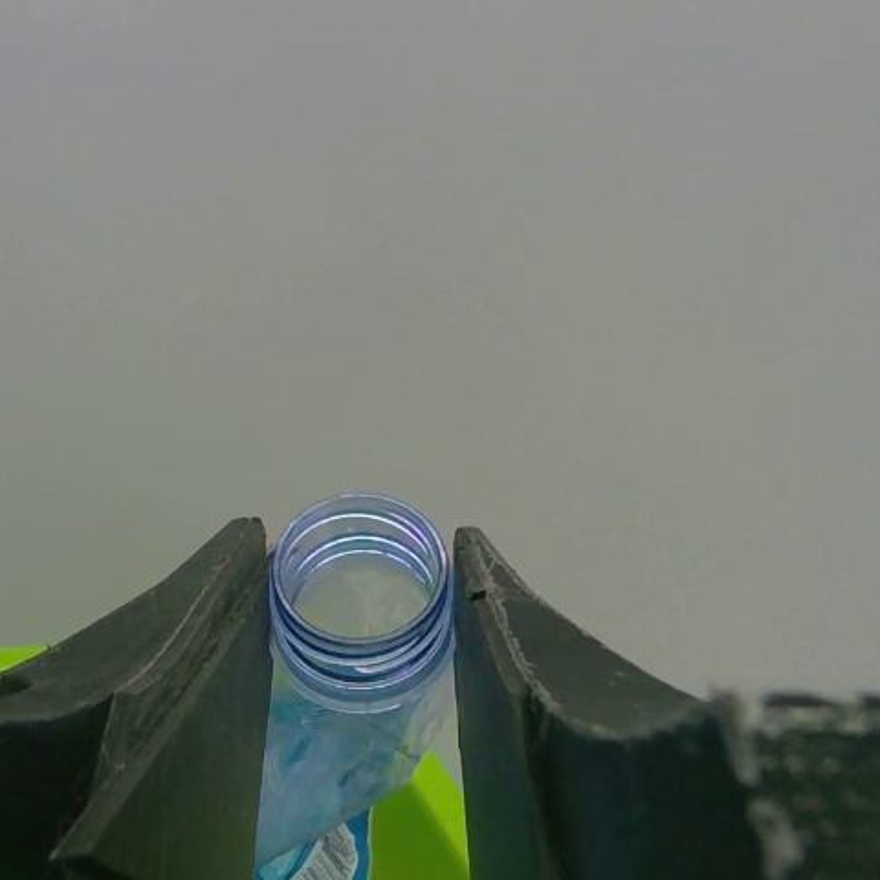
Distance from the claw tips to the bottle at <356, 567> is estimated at 1.2 centimeters.
